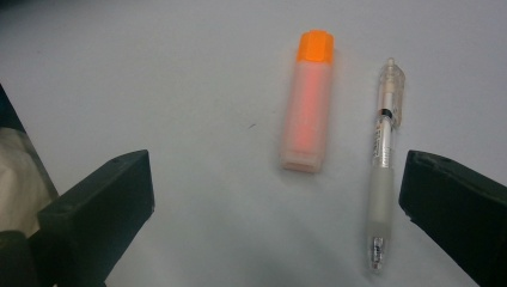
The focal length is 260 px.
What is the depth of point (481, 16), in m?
0.221
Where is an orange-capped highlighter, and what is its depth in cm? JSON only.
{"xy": [303, 145], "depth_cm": 14.8}
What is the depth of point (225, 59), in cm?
21.4
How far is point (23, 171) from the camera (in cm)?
16.6
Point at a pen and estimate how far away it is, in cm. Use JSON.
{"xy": [391, 83], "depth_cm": 18.1}
